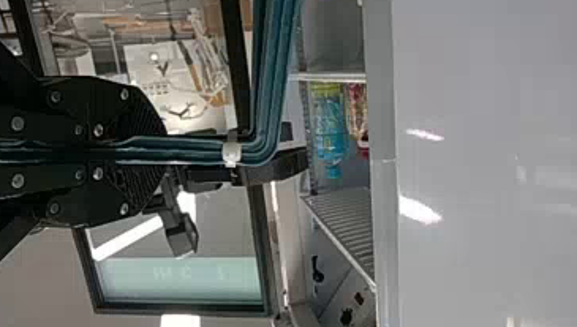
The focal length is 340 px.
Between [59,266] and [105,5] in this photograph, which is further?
[59,266]

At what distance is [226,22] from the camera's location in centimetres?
71.2

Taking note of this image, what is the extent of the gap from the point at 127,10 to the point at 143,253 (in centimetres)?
61.0

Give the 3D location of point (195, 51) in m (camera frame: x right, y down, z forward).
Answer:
(-0.216, -0.261, 0.776)

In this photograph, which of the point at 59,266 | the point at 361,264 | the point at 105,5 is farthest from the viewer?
the point at 59,266

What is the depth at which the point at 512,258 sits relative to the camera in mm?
316

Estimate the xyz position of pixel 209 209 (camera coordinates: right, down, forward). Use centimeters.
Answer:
(-19.8, 11.4, 85.3)

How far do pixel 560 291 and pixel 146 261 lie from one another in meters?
0.87

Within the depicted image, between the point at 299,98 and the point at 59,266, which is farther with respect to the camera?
the point at 59,266

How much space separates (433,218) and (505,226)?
2.54 inches

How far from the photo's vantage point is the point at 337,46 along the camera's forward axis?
0.68 m

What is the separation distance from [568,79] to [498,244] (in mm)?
146

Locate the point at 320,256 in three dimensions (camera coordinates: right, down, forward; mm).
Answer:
(76, 227, 849)

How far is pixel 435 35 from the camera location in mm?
258

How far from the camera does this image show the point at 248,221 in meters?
0.85

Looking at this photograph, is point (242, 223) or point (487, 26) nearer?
point (487, 26)

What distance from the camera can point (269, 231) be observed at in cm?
85.2

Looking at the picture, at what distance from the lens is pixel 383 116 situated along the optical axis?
279 millimetres

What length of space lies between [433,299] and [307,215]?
1.671 feet

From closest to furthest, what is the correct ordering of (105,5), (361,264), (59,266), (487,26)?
(487,26) < (361,264) < (105,5) < (59,266)

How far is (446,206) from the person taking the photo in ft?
0.98

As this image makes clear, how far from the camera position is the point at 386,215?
0.30 m

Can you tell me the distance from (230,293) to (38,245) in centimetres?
127.3
